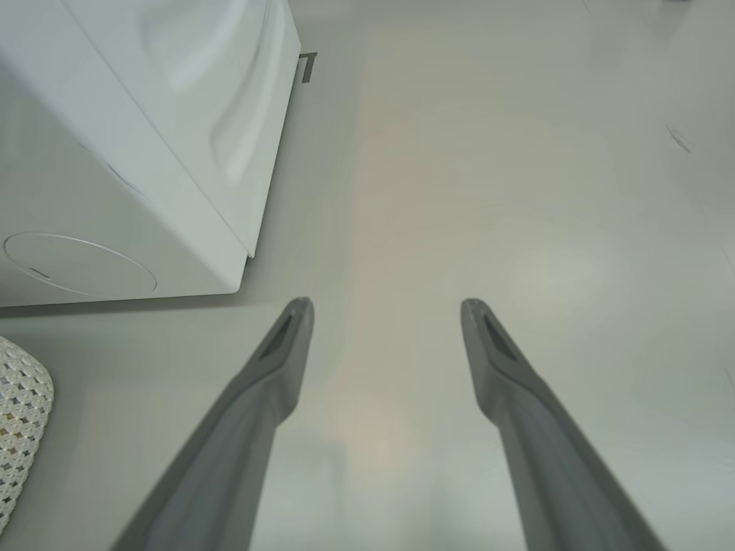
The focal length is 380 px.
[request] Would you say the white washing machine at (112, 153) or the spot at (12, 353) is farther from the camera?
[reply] The spot at (12, 353)
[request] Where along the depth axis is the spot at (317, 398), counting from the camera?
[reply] 310 millimetres
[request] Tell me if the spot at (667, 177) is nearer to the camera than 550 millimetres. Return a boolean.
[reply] True
